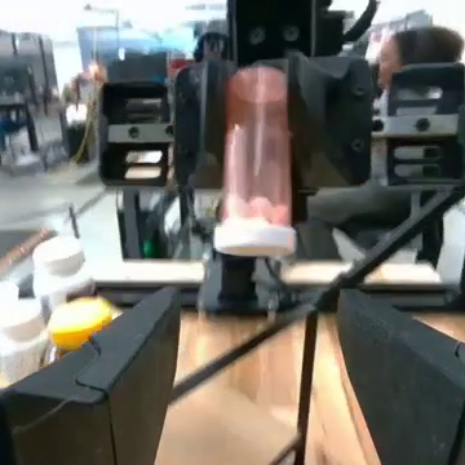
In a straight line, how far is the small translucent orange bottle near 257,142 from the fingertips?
77 millimeters
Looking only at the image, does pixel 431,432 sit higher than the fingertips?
no
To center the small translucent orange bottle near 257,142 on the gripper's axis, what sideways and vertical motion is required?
right 1 millimeter and up 34 millimeters
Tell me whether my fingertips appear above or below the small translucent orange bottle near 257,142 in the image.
below
